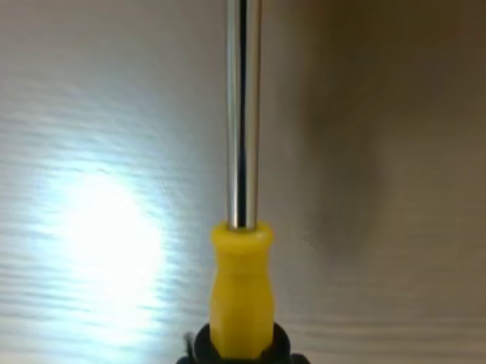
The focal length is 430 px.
Give an estimate of the overall length of the yellow handle. Answer in a sentence.
=> In real life, the yellow handle is about 0.024 metres long.
Please work out how wide the yellow handle is. Answer in a sentence.
=> The width of the yellow handle is 0.011 metres.
Give me the depth of the yellow handle. Answer in a sentence.
=> The estimated depth of the yellow handle from the camera is 0.076 metres.
